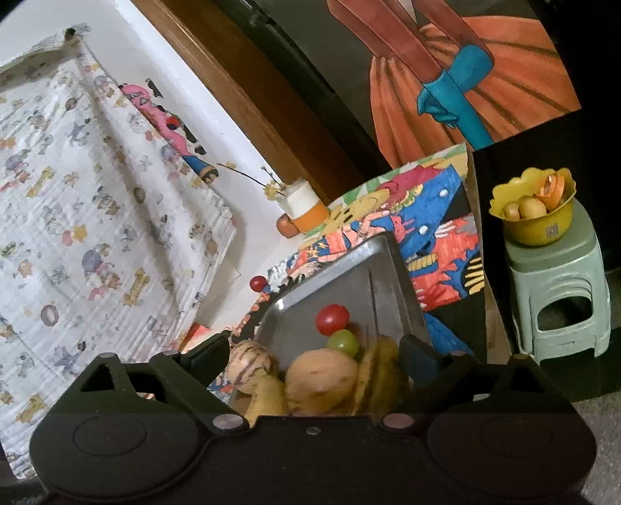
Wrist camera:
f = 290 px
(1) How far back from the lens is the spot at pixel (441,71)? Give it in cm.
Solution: 54 cm
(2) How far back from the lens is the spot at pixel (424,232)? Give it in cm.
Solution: 30 cm
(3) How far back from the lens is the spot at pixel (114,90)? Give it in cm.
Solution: 47 cm
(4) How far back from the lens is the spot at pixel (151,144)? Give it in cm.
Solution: 52 cm
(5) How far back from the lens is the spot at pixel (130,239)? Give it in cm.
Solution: 45 cm
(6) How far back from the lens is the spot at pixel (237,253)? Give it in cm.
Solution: 65 cm
